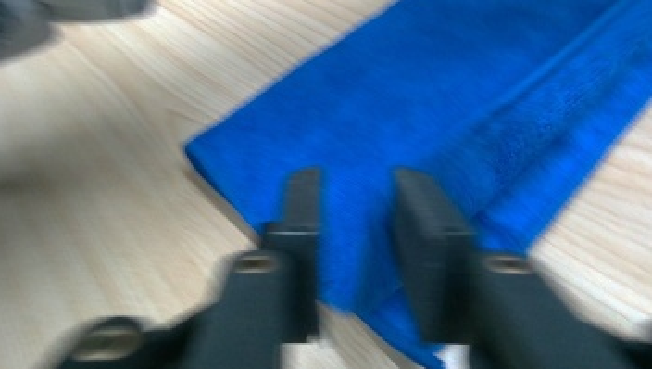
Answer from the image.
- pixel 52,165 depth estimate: 21.6 cm
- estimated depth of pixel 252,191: 18.4 cm
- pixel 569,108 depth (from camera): 17.4 cm
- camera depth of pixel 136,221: 18.9 cm
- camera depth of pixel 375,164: 18.4 cm
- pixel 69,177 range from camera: 21.0 cm
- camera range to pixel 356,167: 18.4 cm
